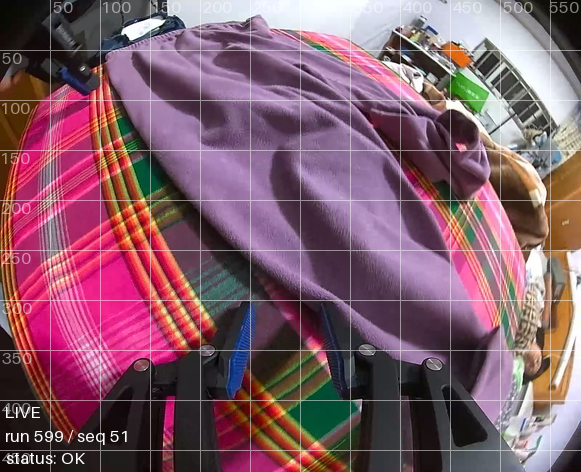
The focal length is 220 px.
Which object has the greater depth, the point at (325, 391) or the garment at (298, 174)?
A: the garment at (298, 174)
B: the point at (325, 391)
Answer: A
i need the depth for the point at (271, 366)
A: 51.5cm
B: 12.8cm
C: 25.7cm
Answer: B
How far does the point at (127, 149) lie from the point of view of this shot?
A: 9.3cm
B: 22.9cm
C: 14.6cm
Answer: C
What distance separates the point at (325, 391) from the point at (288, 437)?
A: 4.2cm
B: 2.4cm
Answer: A
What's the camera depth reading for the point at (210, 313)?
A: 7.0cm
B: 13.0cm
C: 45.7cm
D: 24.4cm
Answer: B
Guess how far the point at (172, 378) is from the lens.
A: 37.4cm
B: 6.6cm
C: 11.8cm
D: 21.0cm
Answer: B
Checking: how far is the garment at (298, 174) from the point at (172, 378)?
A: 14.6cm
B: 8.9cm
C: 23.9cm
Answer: A
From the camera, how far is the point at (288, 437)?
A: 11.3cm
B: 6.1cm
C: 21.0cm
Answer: A
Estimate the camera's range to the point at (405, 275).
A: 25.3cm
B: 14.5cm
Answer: B
